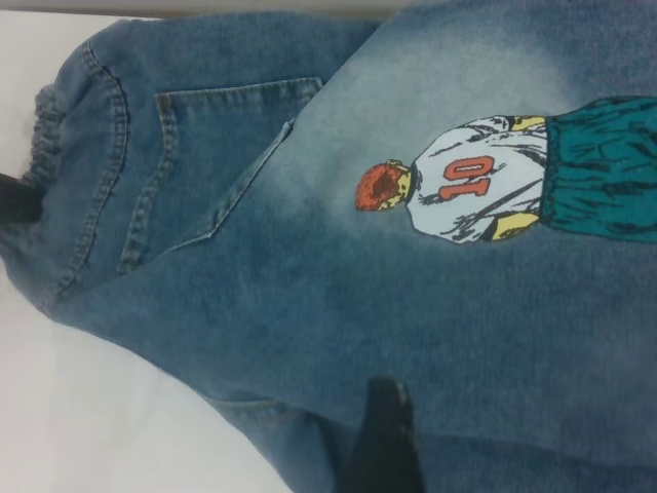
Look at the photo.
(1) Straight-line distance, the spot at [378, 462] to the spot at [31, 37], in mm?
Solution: 594
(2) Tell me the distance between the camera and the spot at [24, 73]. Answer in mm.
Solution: 554
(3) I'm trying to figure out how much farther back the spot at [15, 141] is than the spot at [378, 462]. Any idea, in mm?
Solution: 428
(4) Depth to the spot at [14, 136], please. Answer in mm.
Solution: 524
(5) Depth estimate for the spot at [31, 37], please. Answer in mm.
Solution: 570
